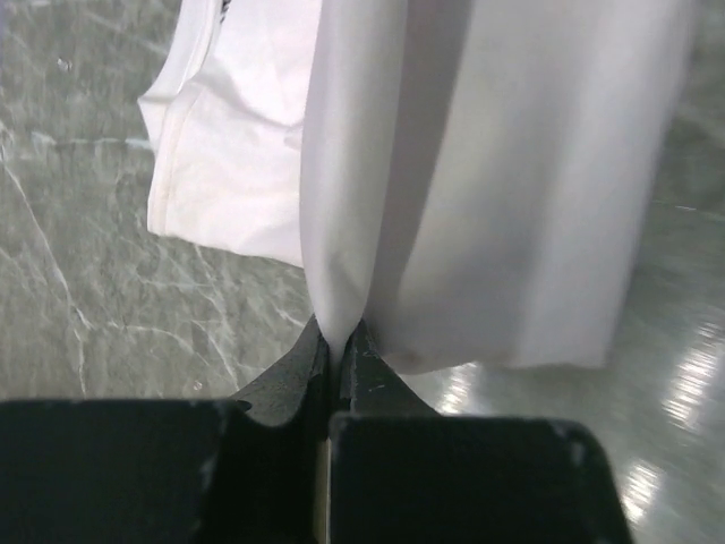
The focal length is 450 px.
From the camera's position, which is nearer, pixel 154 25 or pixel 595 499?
pixel 595 499

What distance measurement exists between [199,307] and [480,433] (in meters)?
0.275

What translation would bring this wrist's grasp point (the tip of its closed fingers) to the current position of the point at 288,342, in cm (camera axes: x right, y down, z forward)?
(-3.6, 2.1, 10.7)

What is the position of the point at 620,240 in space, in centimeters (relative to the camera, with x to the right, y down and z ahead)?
(10.3, -1.4, 17.4)

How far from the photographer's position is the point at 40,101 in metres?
0.339

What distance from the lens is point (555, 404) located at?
0.196 meters

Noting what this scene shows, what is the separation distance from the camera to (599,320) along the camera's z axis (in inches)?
7.17

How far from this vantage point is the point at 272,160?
8.87 inches

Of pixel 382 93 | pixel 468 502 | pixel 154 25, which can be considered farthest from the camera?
pixel 154 25

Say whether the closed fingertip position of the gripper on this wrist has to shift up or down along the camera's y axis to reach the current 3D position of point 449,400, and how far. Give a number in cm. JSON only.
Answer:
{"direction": "down", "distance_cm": 4.4}

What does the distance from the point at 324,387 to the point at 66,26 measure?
371 millimetres

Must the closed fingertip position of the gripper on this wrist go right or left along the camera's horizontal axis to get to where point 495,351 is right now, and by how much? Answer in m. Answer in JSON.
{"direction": "right", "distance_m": 0.063}

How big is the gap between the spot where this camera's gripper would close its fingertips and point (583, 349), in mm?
108

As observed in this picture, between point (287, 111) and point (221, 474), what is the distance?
21.4 centimetres

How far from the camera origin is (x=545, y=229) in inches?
6.88

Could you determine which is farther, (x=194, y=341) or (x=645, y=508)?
(x=194, y=341)

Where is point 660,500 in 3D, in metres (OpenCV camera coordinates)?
(0.124, 0.093, 0.181)

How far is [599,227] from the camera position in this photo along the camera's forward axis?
6.83 inches

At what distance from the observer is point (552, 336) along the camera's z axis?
18.5cm

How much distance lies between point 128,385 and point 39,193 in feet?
0.564

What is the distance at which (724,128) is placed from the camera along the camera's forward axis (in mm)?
164

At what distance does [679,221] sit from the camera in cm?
17.2

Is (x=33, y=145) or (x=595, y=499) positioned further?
(x=33, y=145)

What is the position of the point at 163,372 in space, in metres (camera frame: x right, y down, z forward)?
(-0.135, 0.067, 0.302)

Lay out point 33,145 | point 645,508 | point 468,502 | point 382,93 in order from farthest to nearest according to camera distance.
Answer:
point 33,145 > point 645,508 > point 382,93 > point 468,502

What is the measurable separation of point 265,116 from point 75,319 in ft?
0.772

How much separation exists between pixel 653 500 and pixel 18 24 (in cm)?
51.0
